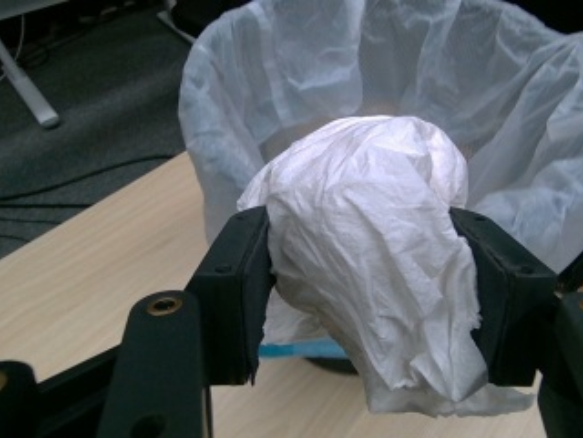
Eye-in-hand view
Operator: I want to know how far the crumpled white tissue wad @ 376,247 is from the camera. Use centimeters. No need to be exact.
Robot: 9
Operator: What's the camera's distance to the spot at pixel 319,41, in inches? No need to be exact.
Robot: 12
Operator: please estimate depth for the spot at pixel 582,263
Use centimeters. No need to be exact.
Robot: 36
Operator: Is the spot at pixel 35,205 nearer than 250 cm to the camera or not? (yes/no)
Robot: Yes.
